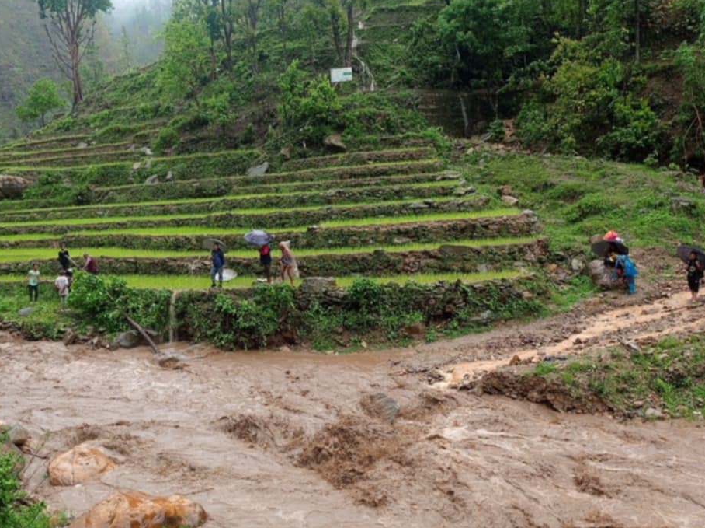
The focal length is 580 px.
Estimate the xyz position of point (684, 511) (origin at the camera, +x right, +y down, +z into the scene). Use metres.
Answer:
(3.81, 2.86, 6.93)

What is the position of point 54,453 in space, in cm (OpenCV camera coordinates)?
(-460, 293, 851)

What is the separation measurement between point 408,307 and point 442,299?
80 cm

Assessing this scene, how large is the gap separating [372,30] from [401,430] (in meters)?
31.3

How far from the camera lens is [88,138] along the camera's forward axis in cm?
3181

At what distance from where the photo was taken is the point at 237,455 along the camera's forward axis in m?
8.63

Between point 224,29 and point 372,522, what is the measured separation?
32548 millimetres

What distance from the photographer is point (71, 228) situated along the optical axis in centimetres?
2071

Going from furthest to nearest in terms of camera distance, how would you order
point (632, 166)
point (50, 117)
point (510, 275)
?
point (50, 117), point (632, 166), point (510, 275)

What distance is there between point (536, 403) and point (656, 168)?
13796 millimetres

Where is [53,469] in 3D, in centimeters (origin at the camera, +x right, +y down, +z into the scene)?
(-419, 287, 772)

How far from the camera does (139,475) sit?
7.90 meters

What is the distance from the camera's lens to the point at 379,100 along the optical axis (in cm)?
2627

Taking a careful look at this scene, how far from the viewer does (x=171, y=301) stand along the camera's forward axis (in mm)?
14222

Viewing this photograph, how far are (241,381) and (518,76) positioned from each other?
20.7m

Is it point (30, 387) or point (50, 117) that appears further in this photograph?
point (50, 117)

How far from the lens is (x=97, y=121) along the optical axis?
35.4 metres

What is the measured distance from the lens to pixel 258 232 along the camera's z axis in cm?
1410

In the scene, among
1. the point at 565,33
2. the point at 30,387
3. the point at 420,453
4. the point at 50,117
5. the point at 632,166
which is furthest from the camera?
the point at 50,117

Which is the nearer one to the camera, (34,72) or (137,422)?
(137,422)

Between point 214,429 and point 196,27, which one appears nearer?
point 214,429

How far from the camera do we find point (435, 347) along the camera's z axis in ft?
41.6

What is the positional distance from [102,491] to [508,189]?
1617 centimetres
